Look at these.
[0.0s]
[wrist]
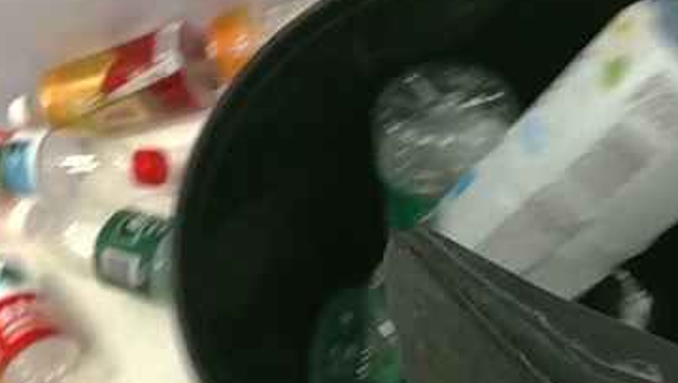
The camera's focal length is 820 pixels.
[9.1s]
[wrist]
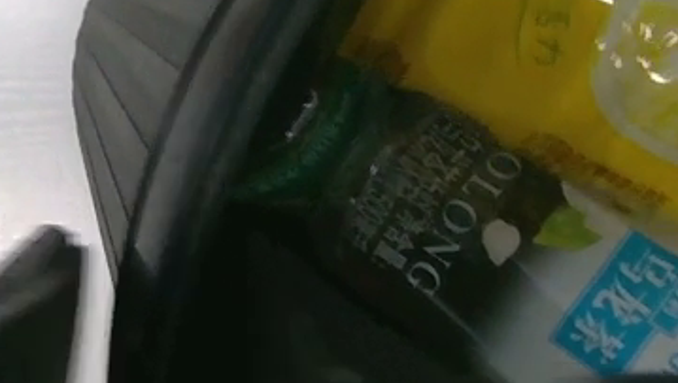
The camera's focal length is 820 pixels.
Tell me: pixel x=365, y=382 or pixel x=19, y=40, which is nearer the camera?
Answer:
pixel x=365, y=382
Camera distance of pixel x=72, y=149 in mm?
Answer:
roughly 391 mm
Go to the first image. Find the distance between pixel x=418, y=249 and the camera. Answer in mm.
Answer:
roughly 139 mm
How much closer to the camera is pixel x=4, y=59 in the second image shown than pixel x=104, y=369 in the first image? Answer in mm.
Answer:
240 mm
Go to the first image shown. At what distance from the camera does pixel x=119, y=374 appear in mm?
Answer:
roughly 607 mm
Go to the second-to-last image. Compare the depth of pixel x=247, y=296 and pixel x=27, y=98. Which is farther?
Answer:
pixel x=27, y=98
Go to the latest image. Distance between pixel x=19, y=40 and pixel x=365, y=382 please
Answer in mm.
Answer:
roughly 335 mm
